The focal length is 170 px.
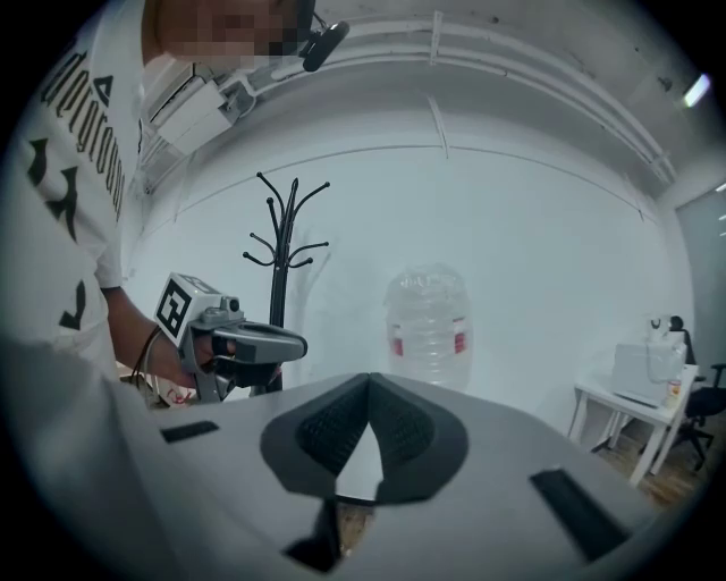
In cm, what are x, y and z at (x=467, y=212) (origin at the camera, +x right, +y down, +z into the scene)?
(50.7, -38.0, 74.3)

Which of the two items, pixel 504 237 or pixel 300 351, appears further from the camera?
pixel 504 237

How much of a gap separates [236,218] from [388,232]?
1.08m

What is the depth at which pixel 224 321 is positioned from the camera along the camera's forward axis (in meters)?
0.19

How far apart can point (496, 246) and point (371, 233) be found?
0.62 m

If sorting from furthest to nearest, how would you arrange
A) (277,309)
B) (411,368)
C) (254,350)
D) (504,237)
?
1. (504,237)
2. (277,309)
3. (411,368)
4. (254,350)

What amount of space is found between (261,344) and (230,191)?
157.9cm

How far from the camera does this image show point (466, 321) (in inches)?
18.93

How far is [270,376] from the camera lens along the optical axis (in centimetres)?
20.9

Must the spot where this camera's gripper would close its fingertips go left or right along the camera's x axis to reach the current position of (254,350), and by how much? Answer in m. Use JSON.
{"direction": "left", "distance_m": 0.122}

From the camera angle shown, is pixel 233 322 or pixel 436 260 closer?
pixel 233 322

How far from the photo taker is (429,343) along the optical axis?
0.46 m

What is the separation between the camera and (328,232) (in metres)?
0.85

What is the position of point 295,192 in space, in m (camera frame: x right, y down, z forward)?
(-0.304, -0.415, 0.649)

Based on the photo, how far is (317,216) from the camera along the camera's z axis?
87.8 centimetres

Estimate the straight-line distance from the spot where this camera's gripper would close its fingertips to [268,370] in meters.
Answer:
0.17

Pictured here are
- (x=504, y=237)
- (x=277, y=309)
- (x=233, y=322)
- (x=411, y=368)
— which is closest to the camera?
(x=233, y=322)

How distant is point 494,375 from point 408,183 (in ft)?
3.40

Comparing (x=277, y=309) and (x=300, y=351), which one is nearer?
(x=300, y=351)

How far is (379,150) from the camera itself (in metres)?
0.87

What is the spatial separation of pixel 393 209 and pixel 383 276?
1.137 feet

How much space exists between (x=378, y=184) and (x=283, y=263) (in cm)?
64.7

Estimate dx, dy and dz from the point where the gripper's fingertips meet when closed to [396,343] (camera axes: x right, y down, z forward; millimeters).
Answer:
(103, 122, 424)

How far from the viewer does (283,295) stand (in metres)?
0.61

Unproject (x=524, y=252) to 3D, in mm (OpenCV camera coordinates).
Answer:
(796, -183, 672)

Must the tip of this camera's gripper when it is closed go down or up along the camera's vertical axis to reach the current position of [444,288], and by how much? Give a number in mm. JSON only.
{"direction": "up", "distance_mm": 53}

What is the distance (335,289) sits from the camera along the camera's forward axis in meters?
0.81
